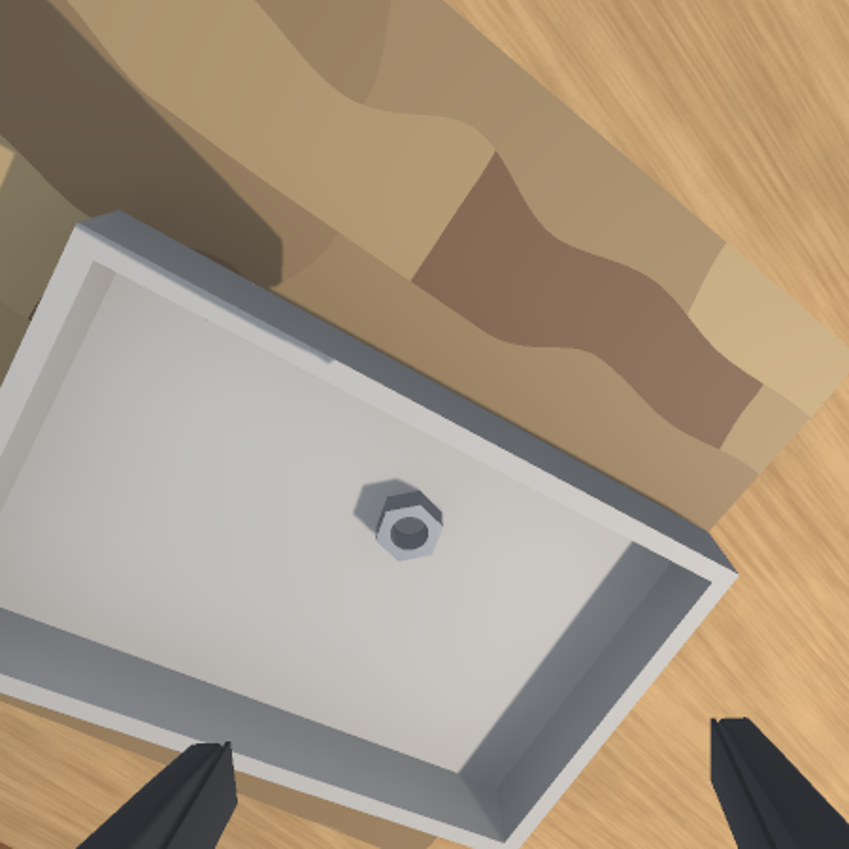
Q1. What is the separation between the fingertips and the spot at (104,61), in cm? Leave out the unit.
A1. 19.2

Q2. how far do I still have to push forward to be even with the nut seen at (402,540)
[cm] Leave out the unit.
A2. 11.1

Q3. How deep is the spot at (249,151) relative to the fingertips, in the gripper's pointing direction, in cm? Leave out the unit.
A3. 9.0

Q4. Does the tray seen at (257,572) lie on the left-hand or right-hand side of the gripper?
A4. left

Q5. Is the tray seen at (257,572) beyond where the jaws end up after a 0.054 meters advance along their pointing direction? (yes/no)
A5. yes

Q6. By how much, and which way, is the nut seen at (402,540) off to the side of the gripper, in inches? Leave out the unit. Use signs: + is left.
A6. 1.1

